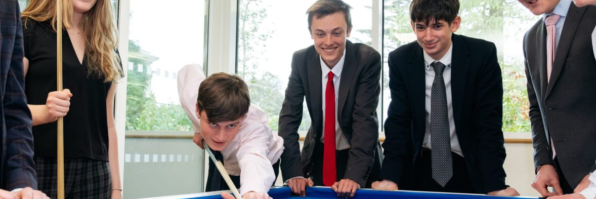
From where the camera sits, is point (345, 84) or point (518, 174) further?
point (518, 174)

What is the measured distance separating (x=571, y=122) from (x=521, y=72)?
8.27 ft

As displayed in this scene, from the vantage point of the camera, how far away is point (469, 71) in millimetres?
2657

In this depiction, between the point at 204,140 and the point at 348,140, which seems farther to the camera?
the point at 348,140

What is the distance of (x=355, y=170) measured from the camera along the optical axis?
263 cm

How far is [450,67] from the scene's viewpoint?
109 inches

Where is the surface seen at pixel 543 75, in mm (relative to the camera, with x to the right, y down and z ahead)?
(1063, -103, 2355)

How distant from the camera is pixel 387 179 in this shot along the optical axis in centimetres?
268

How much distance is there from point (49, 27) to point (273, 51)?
3.46 meters

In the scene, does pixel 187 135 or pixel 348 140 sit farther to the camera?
pixel 187 135

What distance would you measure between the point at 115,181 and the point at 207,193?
55cm

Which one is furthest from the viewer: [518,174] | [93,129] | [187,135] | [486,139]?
[187,135]

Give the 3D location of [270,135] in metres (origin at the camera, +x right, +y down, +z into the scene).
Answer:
(-0.13, 0.17, 2.49)

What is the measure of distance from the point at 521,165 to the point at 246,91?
2.83 metres

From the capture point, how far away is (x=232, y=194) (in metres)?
1.93

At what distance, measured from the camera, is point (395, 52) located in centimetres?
291

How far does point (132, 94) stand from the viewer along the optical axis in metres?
4.18

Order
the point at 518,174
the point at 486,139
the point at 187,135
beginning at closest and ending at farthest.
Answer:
the point at 486,139, the point at 518,174, the point at 187,135

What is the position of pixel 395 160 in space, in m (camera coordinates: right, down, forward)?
(0.49, 0.31, 2.71)

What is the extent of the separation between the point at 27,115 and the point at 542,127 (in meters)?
2.20

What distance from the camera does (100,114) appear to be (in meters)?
2.19

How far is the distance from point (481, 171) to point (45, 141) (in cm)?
196

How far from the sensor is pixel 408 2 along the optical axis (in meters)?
4.97
